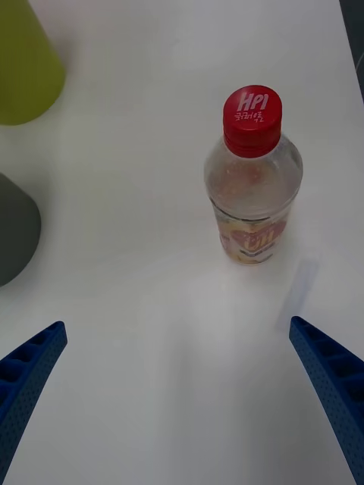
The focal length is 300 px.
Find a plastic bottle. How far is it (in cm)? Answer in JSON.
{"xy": [253, 198], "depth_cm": 19.3}
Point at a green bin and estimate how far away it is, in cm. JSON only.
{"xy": [25, 67], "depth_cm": 41.2}
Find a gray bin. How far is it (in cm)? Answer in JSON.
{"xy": [15, 231], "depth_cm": 36.2}
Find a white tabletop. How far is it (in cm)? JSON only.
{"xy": [152, 288], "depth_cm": 35.3}
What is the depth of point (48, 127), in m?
0.466
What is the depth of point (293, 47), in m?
0.406
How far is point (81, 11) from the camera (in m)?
0.529
